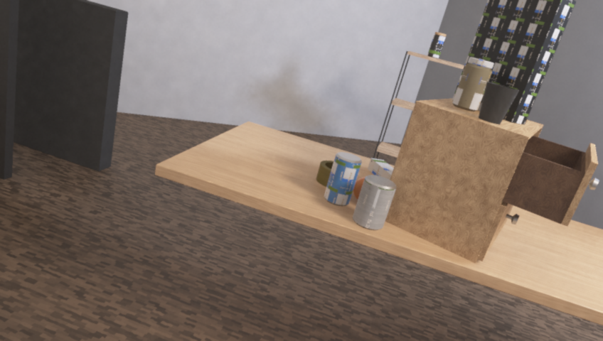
Depth estimate for the jar located at (473, 84), please. Give it in meters.

1.063 metres.

Depth estimate for the cup located at (496, 102), please. Give it in meters.

0.957 metres.

Depth estimate for the can located at (342, 178), please. Give it in meters.

1.090 metres.

Depth estimate for the spot at (267, 193), please. Give it in meters.

1.079 metres.

Depth estimate for the spot at (447, 187), please. Give it in meters.

1.005 metres.

Depth estimate for the spot at (511, 18), please. Give it in meters.

1.082 metres.

